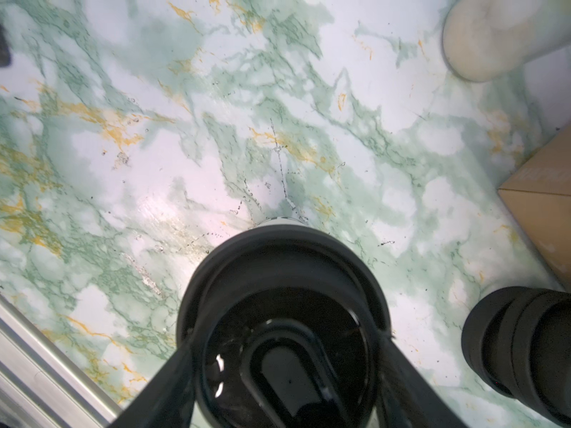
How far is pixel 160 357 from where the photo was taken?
219 millimetres

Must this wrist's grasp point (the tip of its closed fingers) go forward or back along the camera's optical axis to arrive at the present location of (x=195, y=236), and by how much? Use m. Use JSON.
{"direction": "forward", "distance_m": 0.107}

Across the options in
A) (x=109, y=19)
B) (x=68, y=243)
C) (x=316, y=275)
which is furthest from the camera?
(x=68, y=243)

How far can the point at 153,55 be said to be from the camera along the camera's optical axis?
180 mm

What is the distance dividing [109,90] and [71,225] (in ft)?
0.360

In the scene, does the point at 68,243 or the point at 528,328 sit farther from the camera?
the point at 68,243

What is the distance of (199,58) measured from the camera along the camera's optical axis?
0.181 metres

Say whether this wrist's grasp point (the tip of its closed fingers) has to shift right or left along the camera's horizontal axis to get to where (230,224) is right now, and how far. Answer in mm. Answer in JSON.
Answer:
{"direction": "left", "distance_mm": 44}

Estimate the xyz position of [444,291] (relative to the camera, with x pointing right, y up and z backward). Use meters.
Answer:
(0.141, -0.065, -0.217)

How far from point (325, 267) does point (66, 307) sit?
0.805ft

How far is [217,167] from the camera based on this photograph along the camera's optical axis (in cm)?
19.5

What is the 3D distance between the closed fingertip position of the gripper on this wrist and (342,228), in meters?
0.127

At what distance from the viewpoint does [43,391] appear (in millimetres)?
220

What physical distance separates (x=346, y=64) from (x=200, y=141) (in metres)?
0.128

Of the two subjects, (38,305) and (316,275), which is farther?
(38,305)

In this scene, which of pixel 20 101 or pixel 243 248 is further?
pixel 20 101

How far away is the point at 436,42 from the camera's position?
0.184 metres

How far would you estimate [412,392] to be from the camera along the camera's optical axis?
0.066 metres

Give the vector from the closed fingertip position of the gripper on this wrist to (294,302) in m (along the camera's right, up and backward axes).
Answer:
(0.006, 0.019, 0.011)

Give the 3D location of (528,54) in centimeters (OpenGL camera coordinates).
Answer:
(14.8, 9.2, -14.5)

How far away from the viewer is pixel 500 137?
0.197 metres

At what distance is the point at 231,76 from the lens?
0.184 metres

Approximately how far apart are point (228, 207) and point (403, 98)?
0.535ft

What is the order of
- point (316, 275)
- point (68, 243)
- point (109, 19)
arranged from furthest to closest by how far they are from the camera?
1. point (68, 243)
2. point (109, 19)
3. point (316, 275)

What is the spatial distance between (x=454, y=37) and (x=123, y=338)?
35.4 cm

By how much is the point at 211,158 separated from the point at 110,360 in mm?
197

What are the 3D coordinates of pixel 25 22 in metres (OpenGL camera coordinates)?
(-0.195, 0.134, -0.173)
